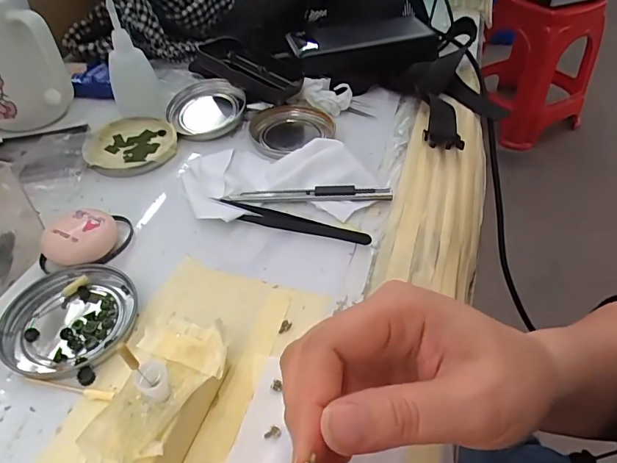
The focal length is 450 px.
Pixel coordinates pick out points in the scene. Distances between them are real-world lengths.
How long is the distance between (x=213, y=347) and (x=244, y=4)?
1.638ft

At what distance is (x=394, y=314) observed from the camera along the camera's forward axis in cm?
17.4

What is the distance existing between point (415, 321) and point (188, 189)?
24.8cm

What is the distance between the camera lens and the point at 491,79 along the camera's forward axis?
6.795ft

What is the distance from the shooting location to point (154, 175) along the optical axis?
385 millimetres

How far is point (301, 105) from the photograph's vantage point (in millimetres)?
452

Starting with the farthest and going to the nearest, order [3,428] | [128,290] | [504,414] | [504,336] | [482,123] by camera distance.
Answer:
[482,123] > [128,290] > [3,428] > [504,336] > [504,414]

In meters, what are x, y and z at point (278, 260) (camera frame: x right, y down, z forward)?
(-0.021, 0.020, 0.318)

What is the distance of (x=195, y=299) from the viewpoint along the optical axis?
0.966 ft

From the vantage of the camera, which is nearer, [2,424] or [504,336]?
[504,336]

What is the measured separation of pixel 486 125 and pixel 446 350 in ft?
1.03

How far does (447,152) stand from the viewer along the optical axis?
37.9 centimetres

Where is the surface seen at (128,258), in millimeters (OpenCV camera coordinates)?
(-129, 19, 324)

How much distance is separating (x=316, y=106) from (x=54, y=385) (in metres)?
0.32

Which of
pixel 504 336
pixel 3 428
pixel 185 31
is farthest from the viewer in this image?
pixel 185 31

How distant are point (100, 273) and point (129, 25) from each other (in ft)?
1.05

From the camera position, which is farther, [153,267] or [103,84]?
[103,84]

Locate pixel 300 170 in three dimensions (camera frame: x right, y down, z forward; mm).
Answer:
(-7, -49, 370)

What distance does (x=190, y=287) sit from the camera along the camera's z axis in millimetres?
301

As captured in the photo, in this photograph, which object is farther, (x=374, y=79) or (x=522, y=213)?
(x=522, y=213)

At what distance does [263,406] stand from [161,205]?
0.619 feet

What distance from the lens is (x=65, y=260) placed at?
12.04 inches

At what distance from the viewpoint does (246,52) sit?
47.0 centimetres
